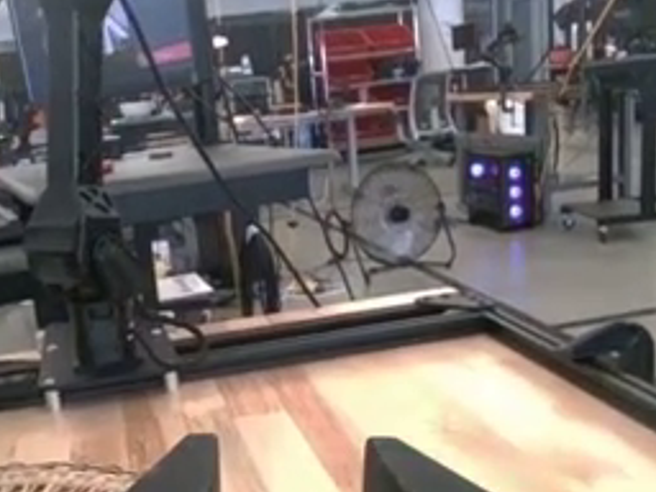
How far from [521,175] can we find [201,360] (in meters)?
4.883

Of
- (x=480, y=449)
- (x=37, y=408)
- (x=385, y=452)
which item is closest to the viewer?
(x=385, y=452)

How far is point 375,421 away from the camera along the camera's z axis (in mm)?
644

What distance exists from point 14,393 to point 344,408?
30.4 centimetres

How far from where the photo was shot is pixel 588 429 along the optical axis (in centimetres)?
61.2

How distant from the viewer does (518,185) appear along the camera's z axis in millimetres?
5461

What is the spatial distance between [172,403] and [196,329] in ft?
0.417

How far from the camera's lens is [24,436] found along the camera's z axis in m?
0.651

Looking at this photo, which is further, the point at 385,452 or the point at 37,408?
the point at 37,408

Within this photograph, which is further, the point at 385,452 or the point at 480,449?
the point at 480,449

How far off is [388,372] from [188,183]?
534 millimetres

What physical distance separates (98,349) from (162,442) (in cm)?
16.6

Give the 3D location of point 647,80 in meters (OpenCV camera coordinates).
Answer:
(1.770, -0.915, 5.081)

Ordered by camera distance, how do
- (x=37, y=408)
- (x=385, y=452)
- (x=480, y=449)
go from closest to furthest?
1. (x=385, y=452)
2. (x=480, y=449)
3. (x=37, y=408)

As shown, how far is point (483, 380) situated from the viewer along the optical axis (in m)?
0.714

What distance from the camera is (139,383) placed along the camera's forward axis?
75.1 centimetres

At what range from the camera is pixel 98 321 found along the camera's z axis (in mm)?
747

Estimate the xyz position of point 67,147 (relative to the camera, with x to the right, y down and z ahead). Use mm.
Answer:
(-221, -84, 693)

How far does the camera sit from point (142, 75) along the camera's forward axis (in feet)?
3.655

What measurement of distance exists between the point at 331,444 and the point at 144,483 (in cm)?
53.9

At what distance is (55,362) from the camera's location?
0.762m

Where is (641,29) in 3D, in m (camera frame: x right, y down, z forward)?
(1.746, -1.208, 5.118)
